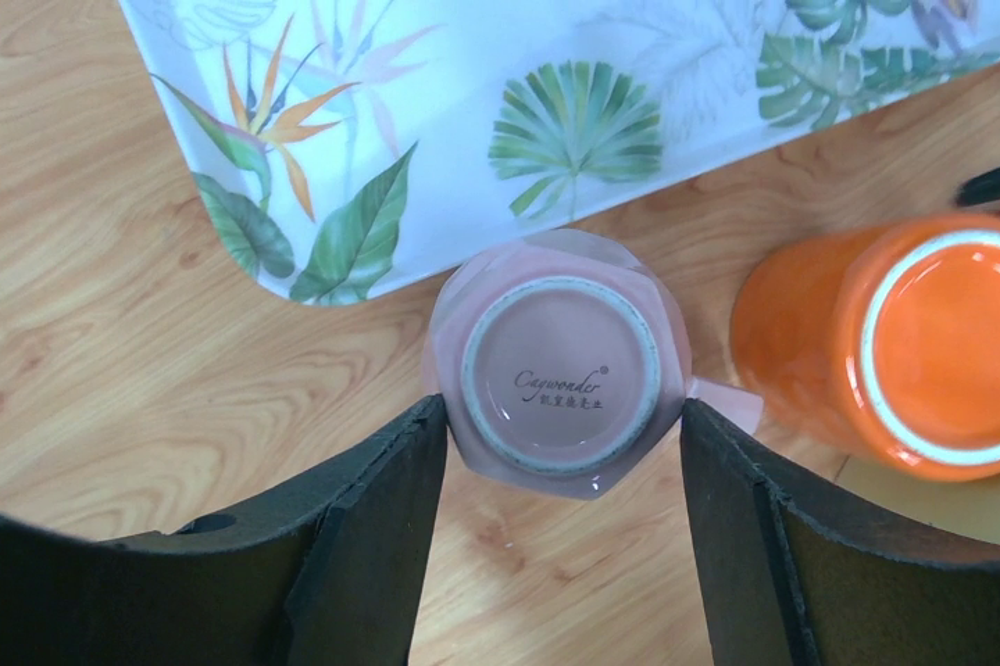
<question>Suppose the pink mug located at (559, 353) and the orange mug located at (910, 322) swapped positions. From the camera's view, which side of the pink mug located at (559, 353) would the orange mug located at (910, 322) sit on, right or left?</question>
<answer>Left.</answer>
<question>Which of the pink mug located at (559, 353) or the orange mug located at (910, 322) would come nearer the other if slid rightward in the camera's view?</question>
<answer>The pink mug.</answer>
